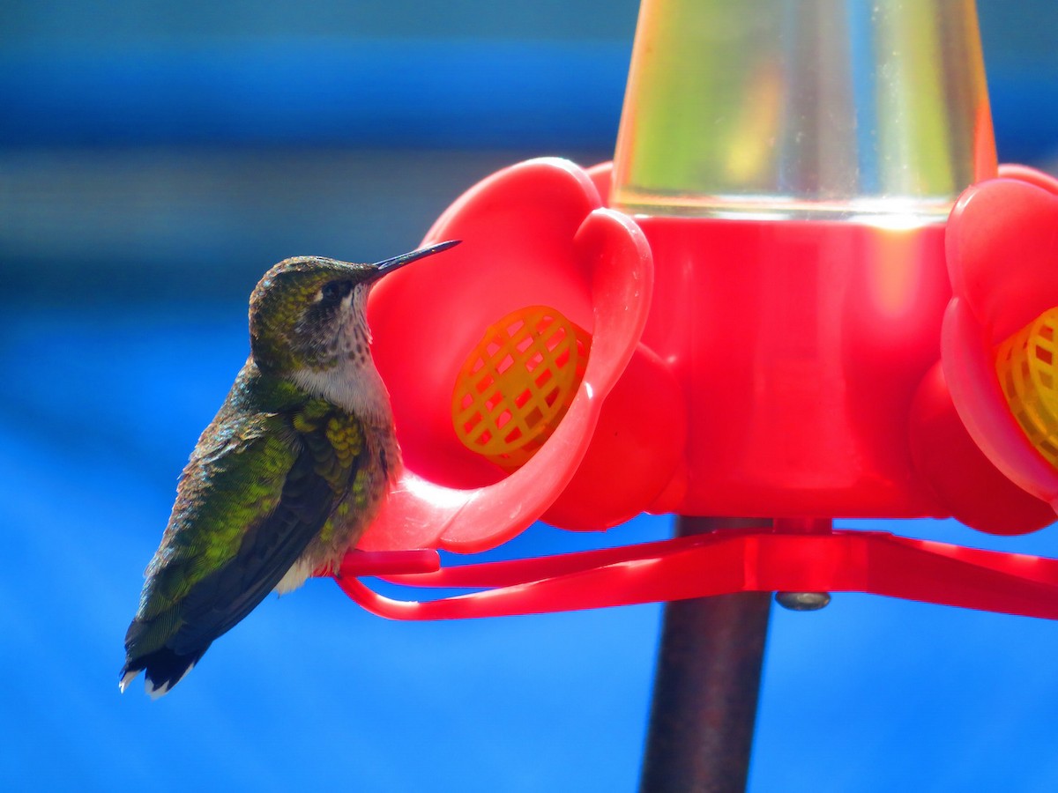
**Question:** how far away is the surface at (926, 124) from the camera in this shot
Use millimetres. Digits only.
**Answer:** 269

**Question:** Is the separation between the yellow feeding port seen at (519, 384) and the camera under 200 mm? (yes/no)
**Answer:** No.

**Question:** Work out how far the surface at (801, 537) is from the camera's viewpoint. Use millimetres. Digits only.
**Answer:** 248

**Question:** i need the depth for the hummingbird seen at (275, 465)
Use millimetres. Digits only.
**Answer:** 294

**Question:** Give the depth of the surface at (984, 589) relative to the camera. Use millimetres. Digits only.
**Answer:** 240

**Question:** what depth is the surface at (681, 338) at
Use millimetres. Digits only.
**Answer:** 256

